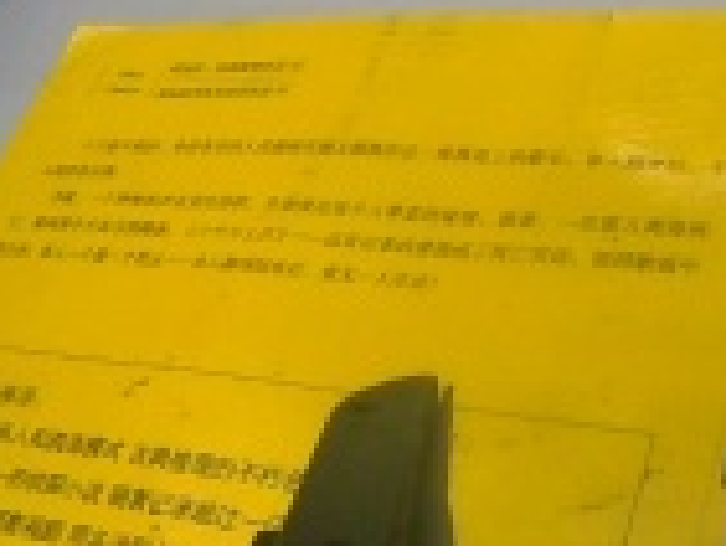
How much distance separates the camera from point [409, 419]? No need to be exact. Answer: 4 in
Range to point [229, 84]? No need to be exact. Answer: 8 in
In the actual world, point [172, 455] is how far from point [229, 84]? No need to be exact. Answer: 3 in
Farther one, point [74, 296] or point [172, 455]? Answer: point [74, 296]
Can you tell how far point [445, 151] is from the camera? No need to be exact. Answer: 7 in
Tell me the distance between the camera and point [90, 342]. No need to be exact. Answer: 7 in
Camera-to-point [141, 450] range? No need to be exact. Answer: 6 in
How far apart are point [409, 419] and point [74, 296] in real space, point to point? No need to be exact. Answer: 4 in
